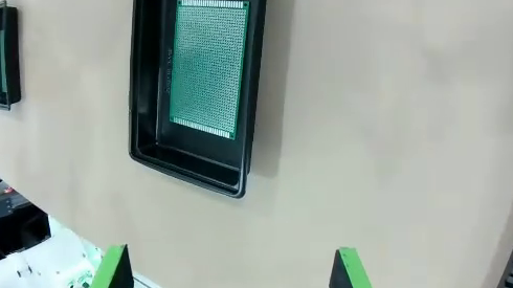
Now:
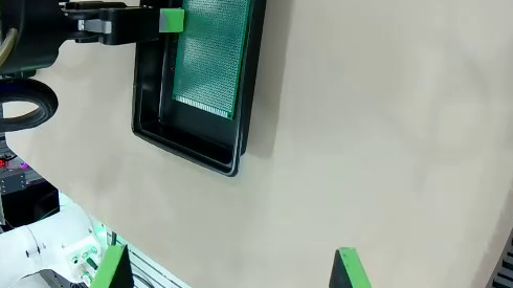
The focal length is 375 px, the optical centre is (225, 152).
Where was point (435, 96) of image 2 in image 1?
[440, 107]
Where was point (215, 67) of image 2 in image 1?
[213, 87]
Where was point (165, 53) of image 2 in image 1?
[160, 76]
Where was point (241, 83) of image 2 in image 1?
[244, 102]
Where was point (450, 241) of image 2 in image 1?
[461, 246]
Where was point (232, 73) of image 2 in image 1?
[233, 93]
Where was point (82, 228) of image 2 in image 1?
[76, 253]
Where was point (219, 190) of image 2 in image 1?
[223, 210]
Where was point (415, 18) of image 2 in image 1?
[417, 31]
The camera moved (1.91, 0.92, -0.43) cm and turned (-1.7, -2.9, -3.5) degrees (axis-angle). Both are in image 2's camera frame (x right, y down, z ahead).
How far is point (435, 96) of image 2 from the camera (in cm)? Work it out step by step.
In image 1: (440, 107)
Lens distortion: too large to triangulate
Estimated depth ≈ 21.9 cm
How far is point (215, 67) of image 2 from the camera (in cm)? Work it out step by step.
In image 1: (213, 87)
Lens distortion: small
Without the rotation = (213, 87) rotated by (1.7, 2.9, 3.5) degrees = (236, 75)
Parallax in x = 236 - 215 = 21 px
Pixels from centre = 236 - 225 = 11 px
Depth = (focal length * move right - pixels from centre * move ahead) / parallax = (375 * 1.91 - 11 * (-0.43)) / 21 = (716.25 - (-4.73)) / 21 = 720.98 / 21 = 34.3 cm
